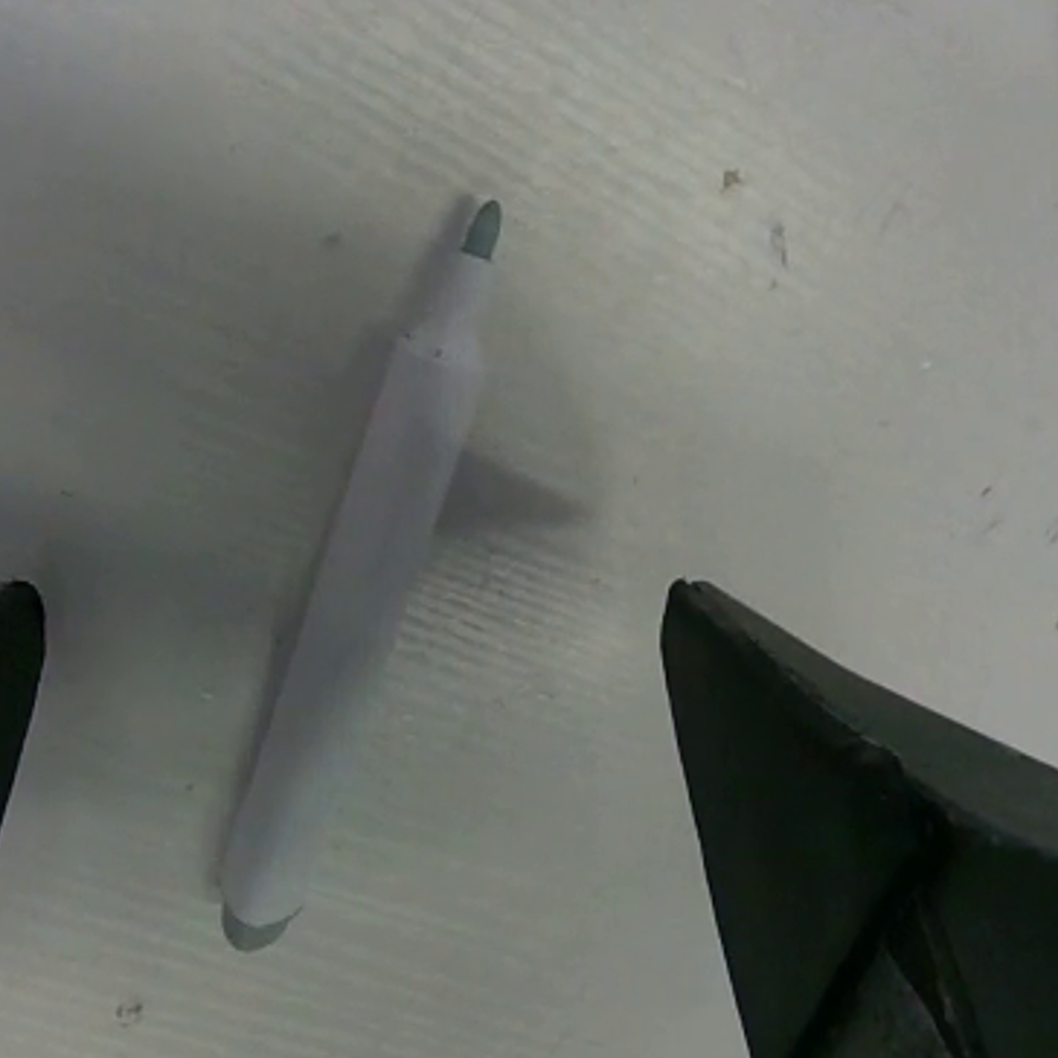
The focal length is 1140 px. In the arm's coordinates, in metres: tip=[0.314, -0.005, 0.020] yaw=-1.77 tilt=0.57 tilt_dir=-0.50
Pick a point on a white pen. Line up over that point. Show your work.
White pen: at (382, 533)
Going straight down, the gripper lands at: (354, 567)
Offset right in the image ≈ 0.004 m
Offset up in the image ≈ 0.005 m
Image right, in the arm's axes = (cos(yaw), sin(yaw)) = (cos(-1.77), sin(-1.77)) = (-0.198, -0.980)
Image up, in the arm's axes = (-sin(yaw), cos(yaw)) = (0.980, -0.198)
Move = offset right × image right + offset up × image up = 0.004 × (-0.198, -0.980) + 0.005 × (0.980, -0.198) = (0.004, -0.005) m
New position = tip + move = (0.314, -0.005) + (0.004, -0.005) = (0.318, -0.010) m
Length of the move = √(0.004² + (-0.005)²) = 0.006 m
Already lined up (within 0.02 m)? 0.006 < 0.02, so yes
